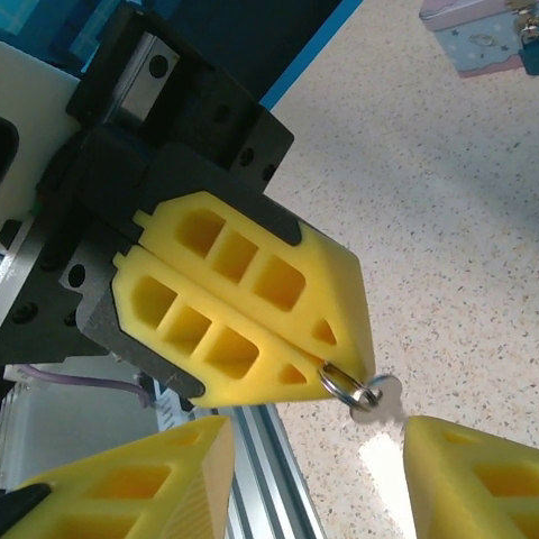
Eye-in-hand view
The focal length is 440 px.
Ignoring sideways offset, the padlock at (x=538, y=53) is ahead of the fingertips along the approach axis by 31.2 centimetres.
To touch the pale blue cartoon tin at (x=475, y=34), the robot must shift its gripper 13.2 centimetres to the right, 9.1 centimetres up and 34.2 centimetres forward.
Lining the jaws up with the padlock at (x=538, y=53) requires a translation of 17.4 centimetres to the right and 7.7 centimetres up.
